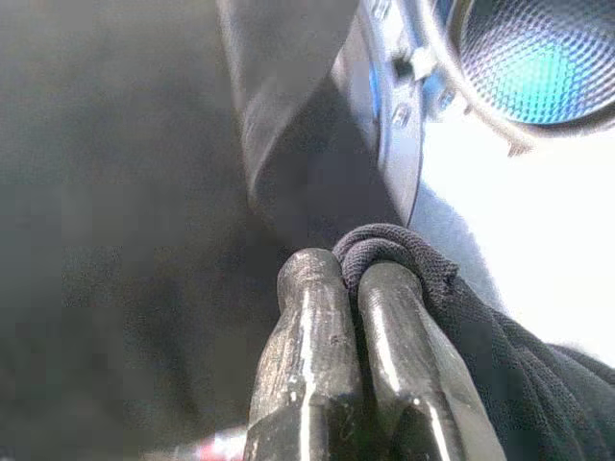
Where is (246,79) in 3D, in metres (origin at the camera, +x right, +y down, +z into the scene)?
(-0.029, -0.066, 0.172)

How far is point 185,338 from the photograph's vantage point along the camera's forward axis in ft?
0.64

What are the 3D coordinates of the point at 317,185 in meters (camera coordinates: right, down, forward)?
(0.003, -0.020, 0.177)

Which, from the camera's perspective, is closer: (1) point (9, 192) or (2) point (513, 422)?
(2) point (513, 422)

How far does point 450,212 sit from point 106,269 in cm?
27.2

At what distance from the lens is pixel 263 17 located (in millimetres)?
178

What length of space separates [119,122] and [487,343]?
0.566 ft

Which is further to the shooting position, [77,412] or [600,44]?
[600,44]

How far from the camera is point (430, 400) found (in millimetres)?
53

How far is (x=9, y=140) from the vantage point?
0.559 feet

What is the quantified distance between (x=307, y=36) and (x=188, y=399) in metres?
0.20

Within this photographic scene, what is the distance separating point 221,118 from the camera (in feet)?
0.59

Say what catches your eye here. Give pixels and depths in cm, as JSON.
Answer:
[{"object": "garment", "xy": [394, 248], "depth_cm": 9.2}]

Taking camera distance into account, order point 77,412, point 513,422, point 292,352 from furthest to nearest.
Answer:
point 77,412
point 513,422
point 292,352

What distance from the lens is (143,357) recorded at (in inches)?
7.74

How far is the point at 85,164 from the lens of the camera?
17.4 cm

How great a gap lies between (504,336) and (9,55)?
224 mm

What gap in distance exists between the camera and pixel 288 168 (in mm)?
170
